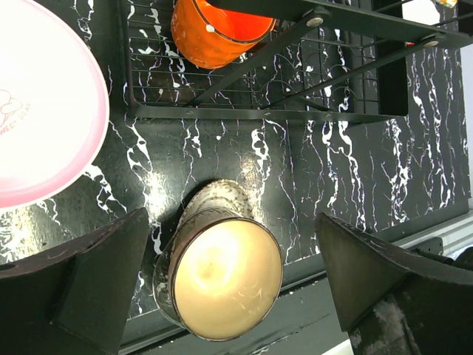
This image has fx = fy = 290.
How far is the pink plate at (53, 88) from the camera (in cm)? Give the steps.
Real size ≈ 16.9 cm
Edge pixels: (54, 15), (54, 194)
Size in pixels = 194 - 15 = 179 px
Distance from the camera = focal length × real size / size in pixels = 290 × 16.9 / 179 = 27.4 cm
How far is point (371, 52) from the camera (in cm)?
51.3
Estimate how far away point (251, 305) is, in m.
0.330
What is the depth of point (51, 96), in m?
0.286
